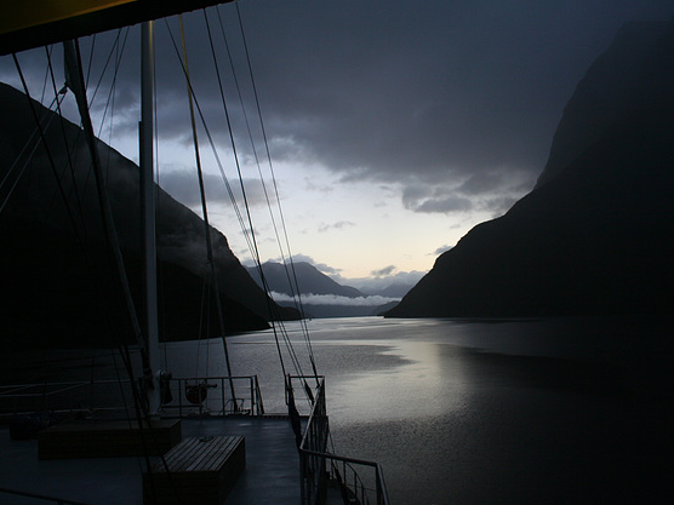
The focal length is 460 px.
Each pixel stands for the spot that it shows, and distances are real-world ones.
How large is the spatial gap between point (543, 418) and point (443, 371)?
89.9ft

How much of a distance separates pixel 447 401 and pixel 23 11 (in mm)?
39162

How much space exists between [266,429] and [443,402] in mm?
29571

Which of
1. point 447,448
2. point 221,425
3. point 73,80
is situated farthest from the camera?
point 447,448

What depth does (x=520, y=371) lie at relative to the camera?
5507 centimetres

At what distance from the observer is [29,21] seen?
2.18 metres

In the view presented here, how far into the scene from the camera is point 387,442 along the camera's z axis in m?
25.1

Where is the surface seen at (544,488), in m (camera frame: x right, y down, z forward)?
(8.04, 9.16, 17.77)

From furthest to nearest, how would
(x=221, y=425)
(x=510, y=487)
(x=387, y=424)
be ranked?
1. (x=387, y=424)
2. (x=510, y=487)
3. (x=221, y=425)

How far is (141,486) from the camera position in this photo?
6669 millimetres

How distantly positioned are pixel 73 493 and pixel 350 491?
10042 mm

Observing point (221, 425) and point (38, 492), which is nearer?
point (38, 492)

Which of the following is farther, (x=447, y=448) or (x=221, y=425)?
(x=447, y=448)

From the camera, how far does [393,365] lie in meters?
67.1

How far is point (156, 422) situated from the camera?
8.35 m

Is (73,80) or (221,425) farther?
(221,425)

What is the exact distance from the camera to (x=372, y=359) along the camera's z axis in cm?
7787

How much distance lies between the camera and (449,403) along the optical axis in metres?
36.4

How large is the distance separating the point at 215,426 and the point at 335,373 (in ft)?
162

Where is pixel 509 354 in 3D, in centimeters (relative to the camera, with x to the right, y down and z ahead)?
(2869, 1697, 7630)

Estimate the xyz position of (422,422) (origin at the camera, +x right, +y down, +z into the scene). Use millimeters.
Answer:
(5623, 11196, 30182)

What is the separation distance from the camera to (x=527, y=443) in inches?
960

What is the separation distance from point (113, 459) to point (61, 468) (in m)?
0.80
